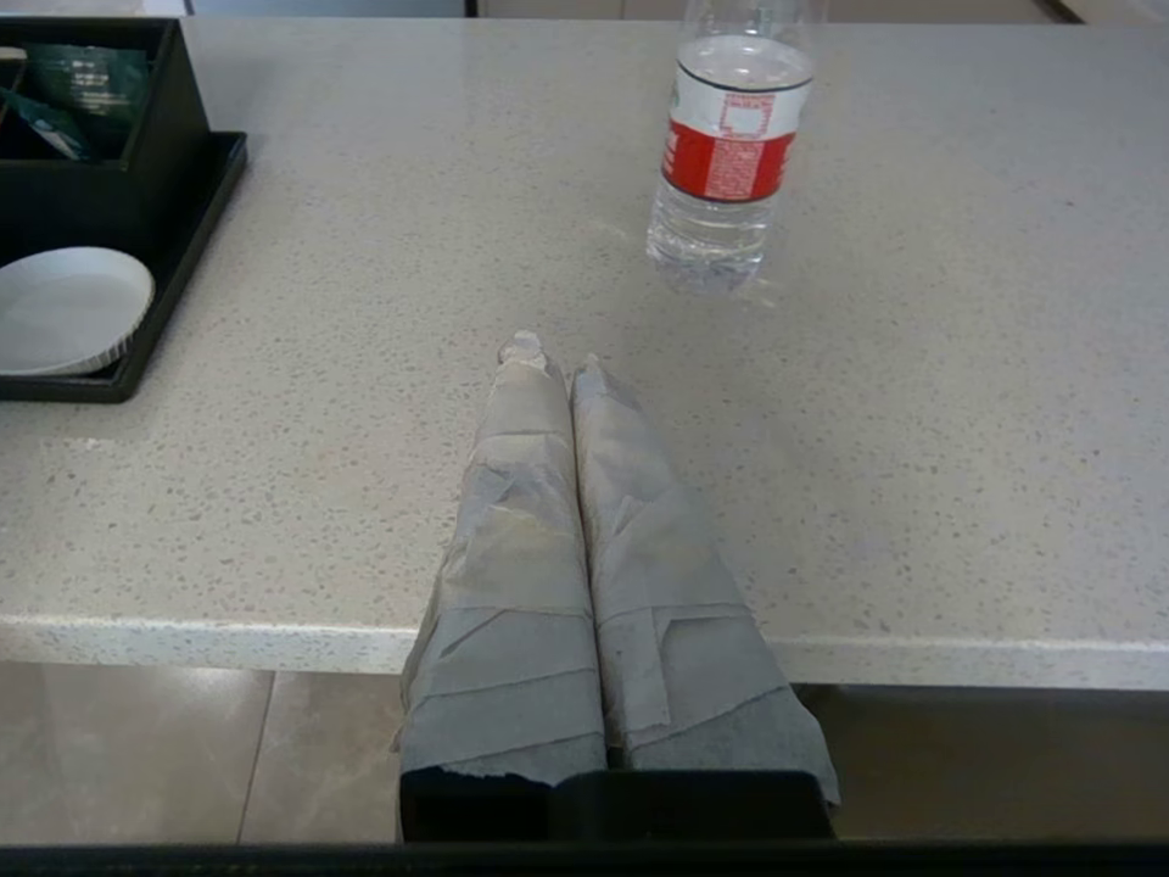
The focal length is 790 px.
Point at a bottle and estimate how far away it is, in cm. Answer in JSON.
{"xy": [747, 62], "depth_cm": 36.4}
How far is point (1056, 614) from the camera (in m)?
0.316
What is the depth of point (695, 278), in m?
0.440
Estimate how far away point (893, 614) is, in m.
0.316
